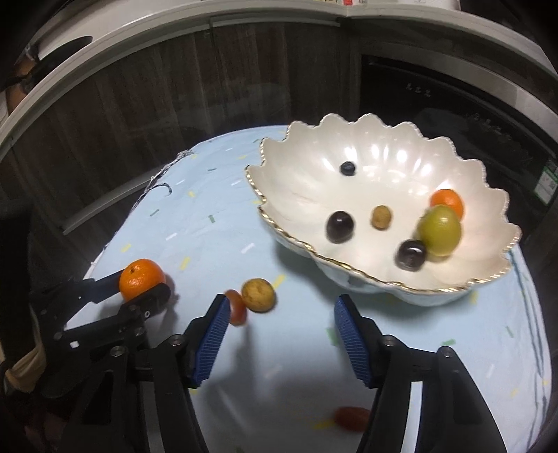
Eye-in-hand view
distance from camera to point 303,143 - 26 cm.
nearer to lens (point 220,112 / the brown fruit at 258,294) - The brown fruit at 258,294.
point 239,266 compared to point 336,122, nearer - Point 239,266.
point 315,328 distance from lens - 15 cm.
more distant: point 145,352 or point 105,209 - Point 105,209.
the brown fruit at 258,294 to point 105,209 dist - 56 cm.
